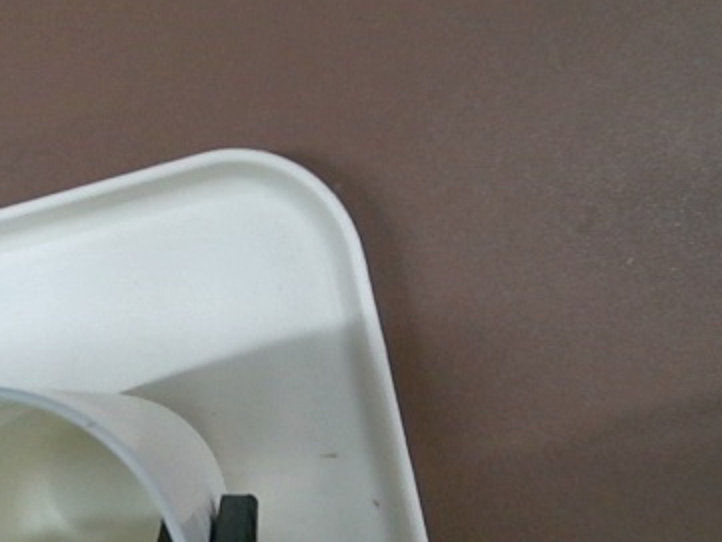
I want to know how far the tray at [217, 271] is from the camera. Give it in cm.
19.9cm.
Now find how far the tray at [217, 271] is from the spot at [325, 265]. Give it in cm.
2.8cm.
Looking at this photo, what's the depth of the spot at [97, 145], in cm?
20.7cm.
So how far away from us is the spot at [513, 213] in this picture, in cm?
19.6cm.
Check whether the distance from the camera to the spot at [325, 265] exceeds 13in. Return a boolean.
False
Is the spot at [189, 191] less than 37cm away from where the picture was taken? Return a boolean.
True
